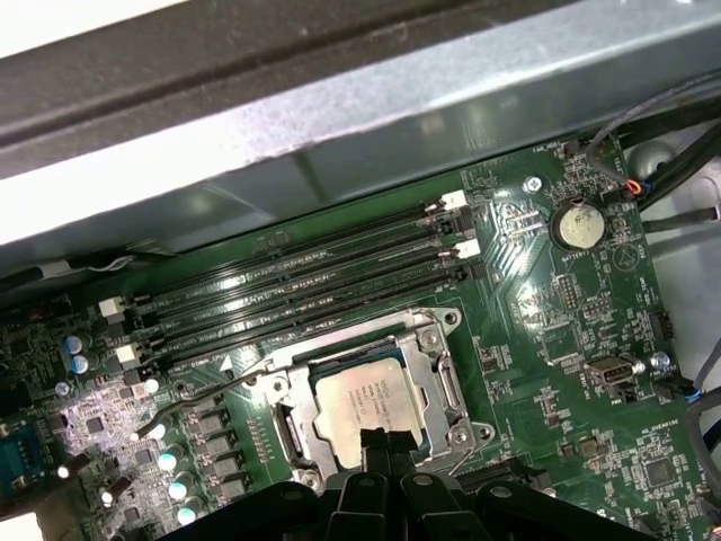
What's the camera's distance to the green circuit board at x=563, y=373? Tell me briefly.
The distance from the camera to the green circuit board at x=563, y=373 is 20.4 cm.
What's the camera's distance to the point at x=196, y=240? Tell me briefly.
The distance from the camera to the point at x=196, y=240 is 18.5 cm.
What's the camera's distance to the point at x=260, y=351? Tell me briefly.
The distance from the camera to the point at x=260, y=351 is 20.0 cm.
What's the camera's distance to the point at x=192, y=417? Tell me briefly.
The distance from the camera to the point at x=192, y=417 is 20.1 cm.
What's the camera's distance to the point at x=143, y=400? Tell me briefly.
The distance from the camera to the point at x=143, y=400 is 20.1 cm.
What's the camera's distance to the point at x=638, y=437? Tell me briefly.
The distance from the camera to the point at x=638, y=437 is 20.6 cm.
